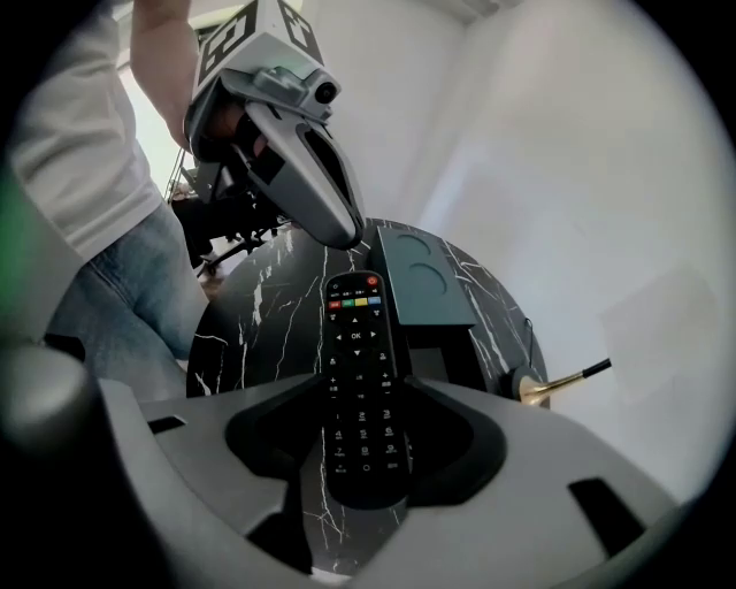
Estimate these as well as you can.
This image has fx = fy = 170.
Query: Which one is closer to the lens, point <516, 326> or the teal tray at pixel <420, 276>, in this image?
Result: teal tray at pixel <420, 276>
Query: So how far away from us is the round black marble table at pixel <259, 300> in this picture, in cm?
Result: 27.0
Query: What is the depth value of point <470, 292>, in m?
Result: 0.431
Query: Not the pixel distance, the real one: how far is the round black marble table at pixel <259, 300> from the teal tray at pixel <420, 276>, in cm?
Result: 28.5
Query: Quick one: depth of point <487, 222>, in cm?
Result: 60.2
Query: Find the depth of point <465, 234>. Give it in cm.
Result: 72.8
